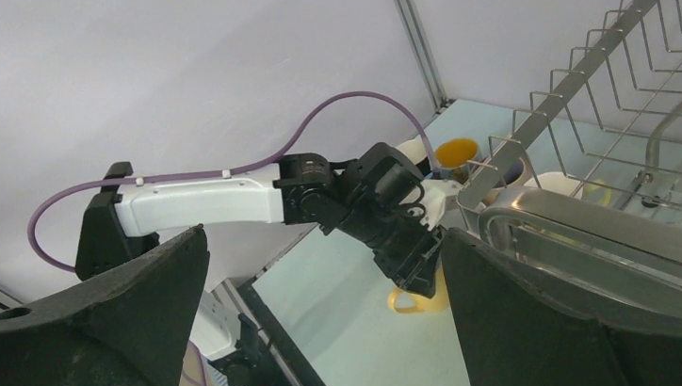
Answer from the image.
Point [480, 265] has a depth from the camera of 11.3 cm.
The range from the camera to point [191, 224] is 44.9 cm.
The camera's distance to point [300, 168] comes out to 46.2 cm.
The camera's distance to point [57, 149] comes out to 67.7 cm.
Along the camera's viewing axis, point [129, 258] is 43.8 cm out.
